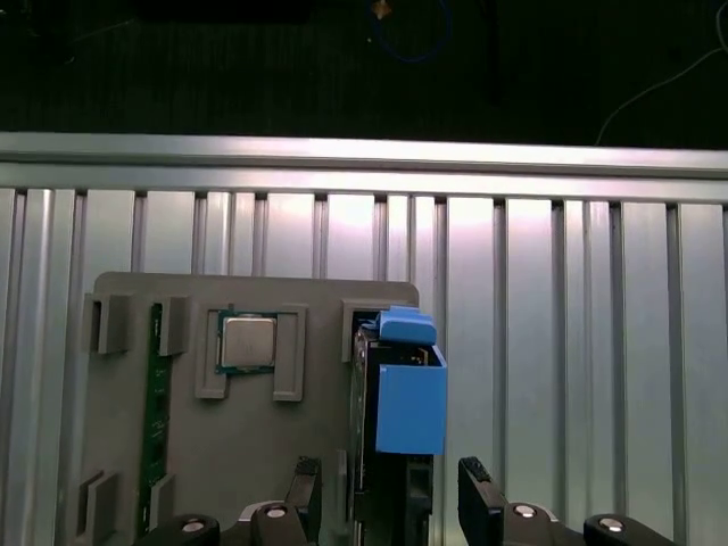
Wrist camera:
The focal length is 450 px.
What's the actual width across the square metal-lidded chip at pixel (x=247, y=341)?
[A] 0.031 meters
[B] 0.047 meters
A
The grey plastic holder at pixel (x=307, y=438) to the thin green memory stick at pixel (x=149, y=421), how far?
[A] 0.093 meters
[B] 0.061 meters
A
how far apart the square metal-lidded chip at pixel (x=247, y=341) and the disk at pixel (x=407, y=412)
[A] 0.162 meters
[B] 0.088 meters
A
